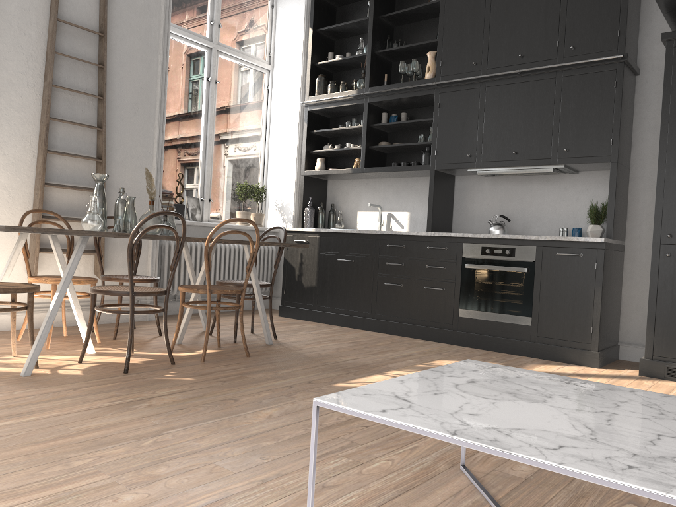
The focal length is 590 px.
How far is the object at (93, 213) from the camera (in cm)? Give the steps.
Endpoints: (91, 195), (92, 230)
Physical span: about 22.0 cm
Span in the image = sqrt((92 - 91)^2 + (230 - 195)^2) = 35 px
Depth = focal length * physical span / span in the image = 590 * 22.0 / 35 = 370.9 cm
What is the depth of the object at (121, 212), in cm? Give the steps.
Endpoints: (122, 187), (118, 232)
Physical span: about 30.0 cm
Span in the image = sqrt((122 - 118)^2 + (232 - 187)^2) = 45 px
Depth = focal length * physical span / span in the image = 590 * 30.0 / 45 = 393.3 cm
